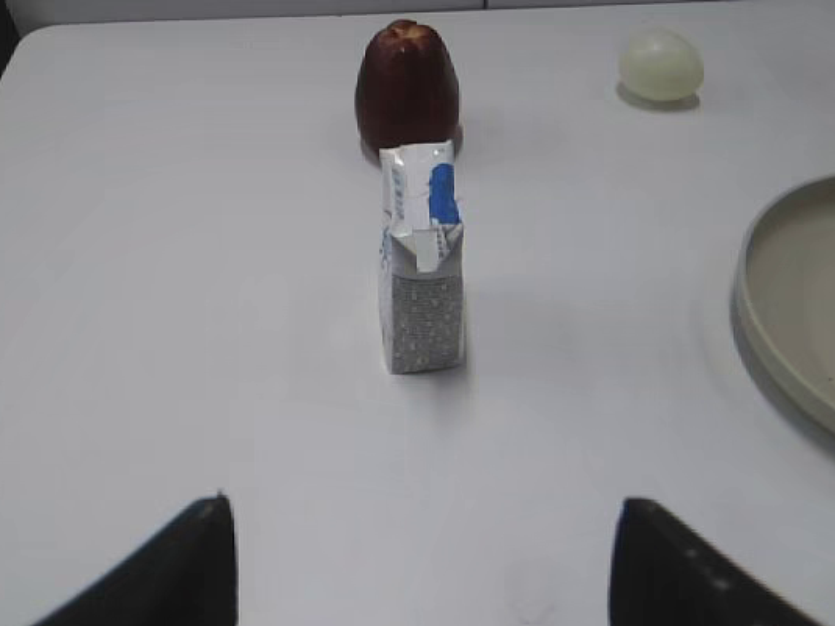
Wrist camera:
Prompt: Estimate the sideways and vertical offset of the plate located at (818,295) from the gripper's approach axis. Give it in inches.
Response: right 9.3 in / down 2.2 in

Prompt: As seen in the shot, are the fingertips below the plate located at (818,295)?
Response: yes

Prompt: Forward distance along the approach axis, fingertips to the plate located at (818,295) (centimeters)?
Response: 33.6 cm

